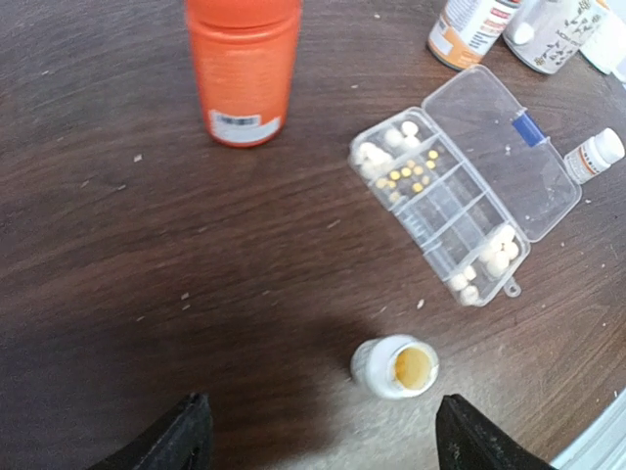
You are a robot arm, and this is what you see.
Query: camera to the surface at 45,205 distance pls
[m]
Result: The depth is 0.160 metres.
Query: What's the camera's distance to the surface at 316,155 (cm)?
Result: It's 20.3 centimetres away.
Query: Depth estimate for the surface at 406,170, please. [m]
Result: It's about 0.201 metres away.
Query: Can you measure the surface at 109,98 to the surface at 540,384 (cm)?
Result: approx 37.2 centimetres
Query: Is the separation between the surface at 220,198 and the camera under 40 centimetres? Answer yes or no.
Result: yes
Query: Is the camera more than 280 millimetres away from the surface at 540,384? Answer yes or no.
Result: no
